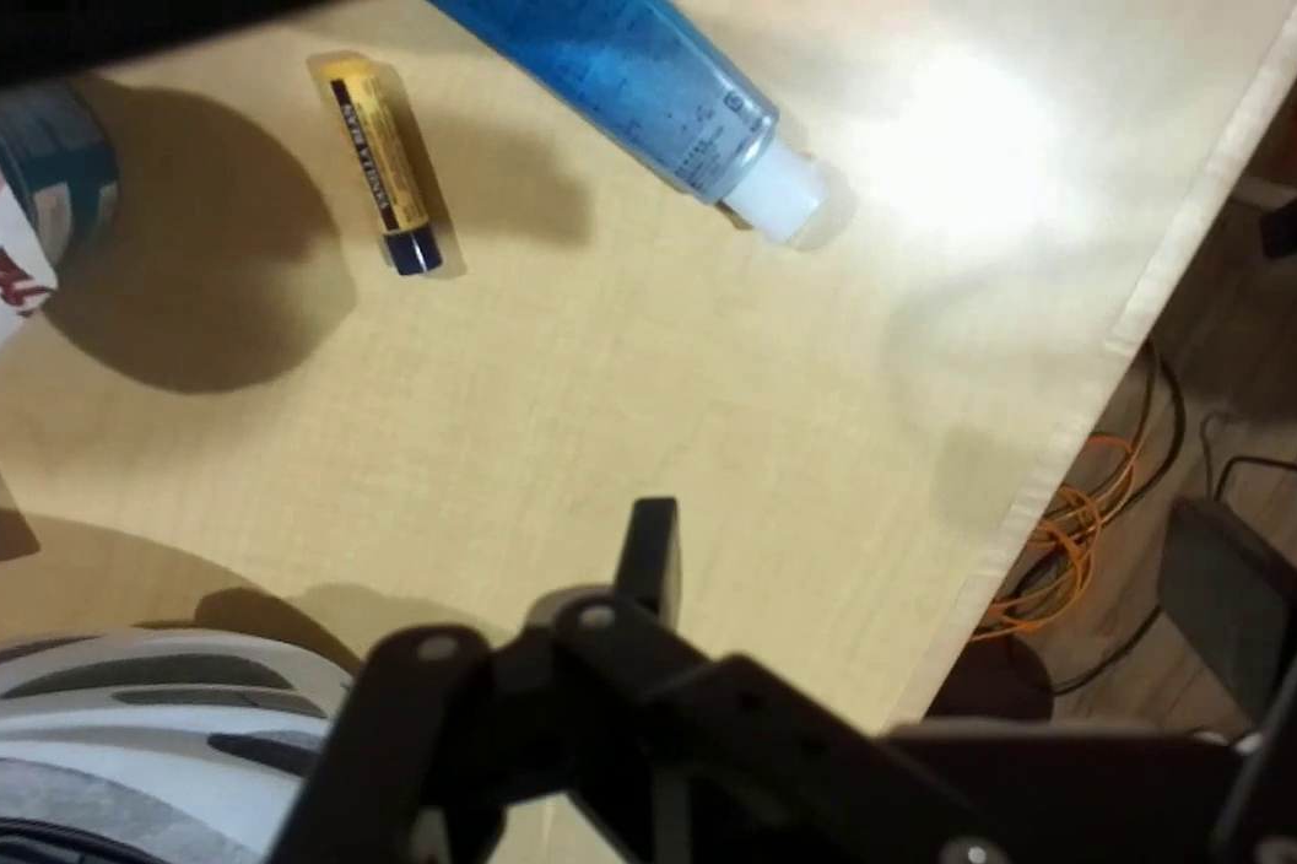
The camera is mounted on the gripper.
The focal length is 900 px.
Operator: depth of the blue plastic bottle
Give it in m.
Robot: 0.281
